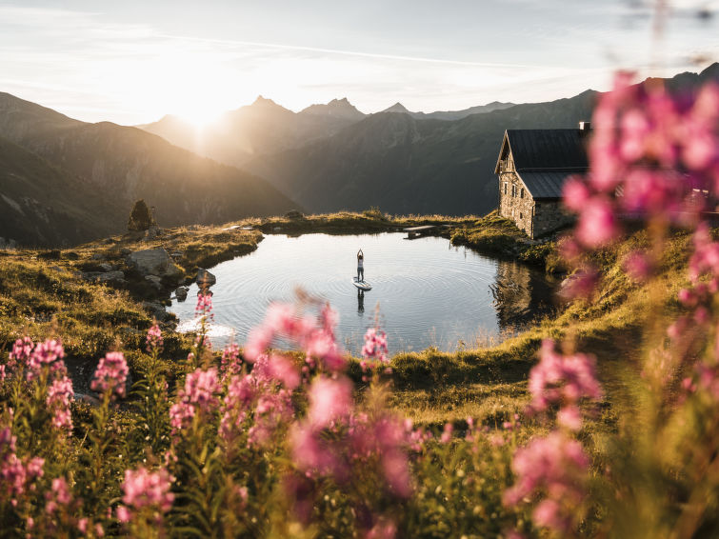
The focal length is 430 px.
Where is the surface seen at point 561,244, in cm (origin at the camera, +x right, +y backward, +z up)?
(1282, -2714, 160)

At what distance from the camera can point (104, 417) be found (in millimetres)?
4898

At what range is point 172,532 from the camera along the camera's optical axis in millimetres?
3857

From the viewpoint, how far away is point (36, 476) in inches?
167

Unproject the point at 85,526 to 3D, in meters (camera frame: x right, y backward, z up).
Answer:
(-2.47, -3.85, -2.31)

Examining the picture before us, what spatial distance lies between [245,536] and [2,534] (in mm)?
2266

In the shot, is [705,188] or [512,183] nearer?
[705,188]

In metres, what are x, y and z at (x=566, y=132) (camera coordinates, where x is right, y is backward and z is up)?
(20.44, -42.28, 13.52)

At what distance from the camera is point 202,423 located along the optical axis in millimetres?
4586

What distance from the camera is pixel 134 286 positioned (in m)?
25.0

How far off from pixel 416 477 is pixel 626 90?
15.0 feet

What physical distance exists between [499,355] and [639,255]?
38.5 feet

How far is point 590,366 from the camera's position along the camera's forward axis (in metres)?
3.33

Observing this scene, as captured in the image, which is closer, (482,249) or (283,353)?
(283,353)

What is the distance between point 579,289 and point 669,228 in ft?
76.5

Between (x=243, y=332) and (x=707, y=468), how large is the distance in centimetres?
1675

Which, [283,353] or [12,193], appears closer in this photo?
[283,353]

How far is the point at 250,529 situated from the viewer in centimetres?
376

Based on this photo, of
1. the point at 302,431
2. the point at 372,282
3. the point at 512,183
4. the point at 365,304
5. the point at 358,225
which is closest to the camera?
the point at 302,431

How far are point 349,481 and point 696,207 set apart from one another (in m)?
3.40

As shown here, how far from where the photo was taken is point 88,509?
183 inches

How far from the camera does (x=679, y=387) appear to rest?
31.6 feet

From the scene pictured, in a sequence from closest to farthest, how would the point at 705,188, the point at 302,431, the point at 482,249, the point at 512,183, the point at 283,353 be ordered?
the point at 705,188 < the point at 302,431 < the point at 283,353 < the point at 482,249 < the point at 512,183
